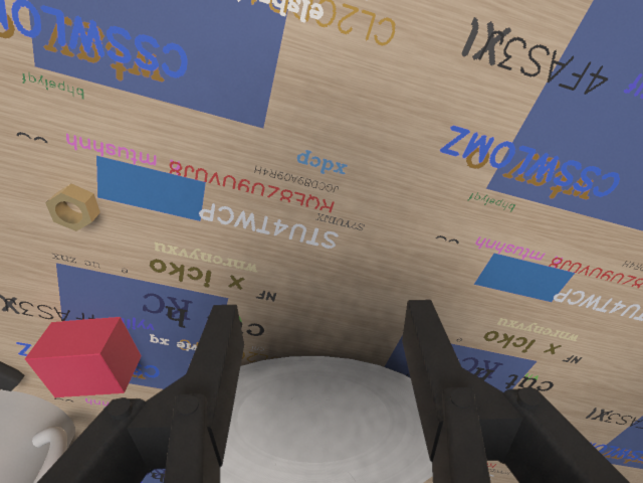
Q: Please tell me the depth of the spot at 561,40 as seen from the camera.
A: 17.0 cm.
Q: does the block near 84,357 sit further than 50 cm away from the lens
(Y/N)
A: N.
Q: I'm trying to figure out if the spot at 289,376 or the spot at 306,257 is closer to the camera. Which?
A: The spot at 306,257.
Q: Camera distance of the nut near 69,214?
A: 21.3 cm.
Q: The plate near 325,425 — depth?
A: 32.2 cm.
